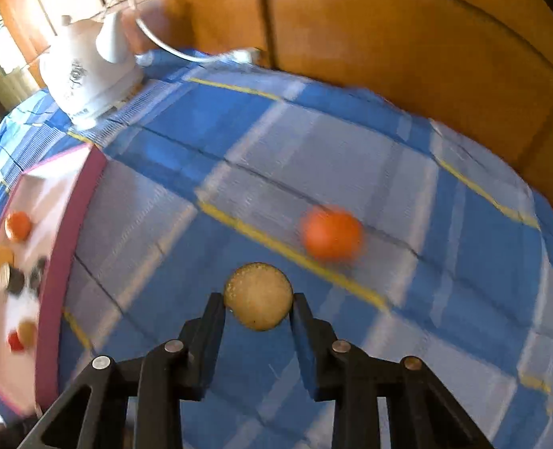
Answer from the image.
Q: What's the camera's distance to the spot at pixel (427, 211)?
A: 17.9 cm
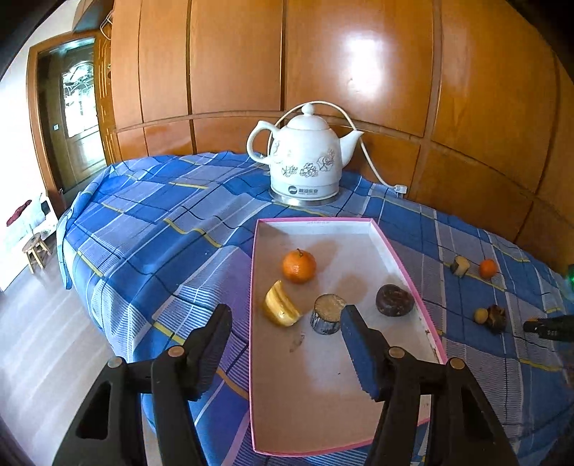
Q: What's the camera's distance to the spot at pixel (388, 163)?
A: 47.8 cm
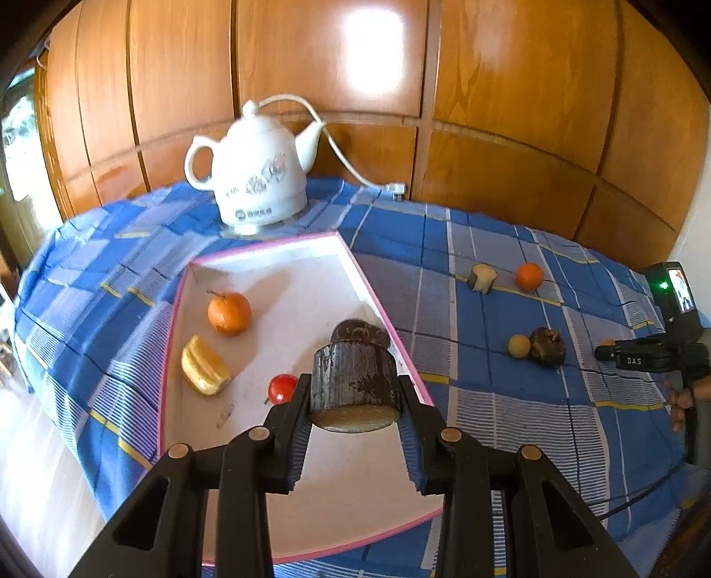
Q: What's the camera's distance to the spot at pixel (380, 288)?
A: 29.3 cm
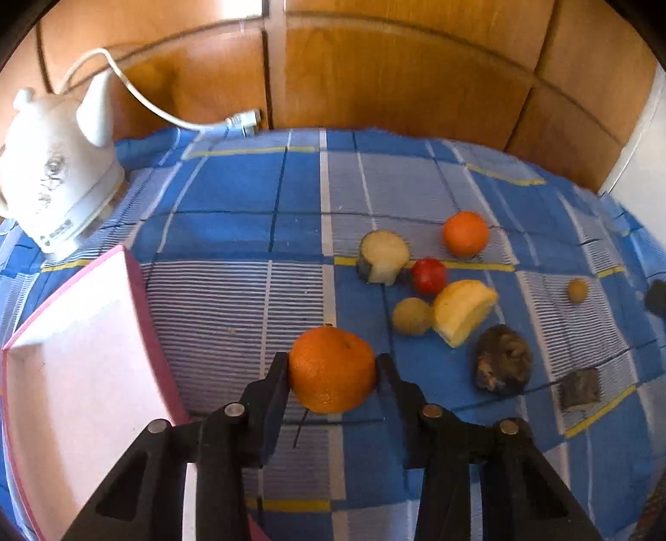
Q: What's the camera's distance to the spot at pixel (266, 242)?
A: 18.8 cm
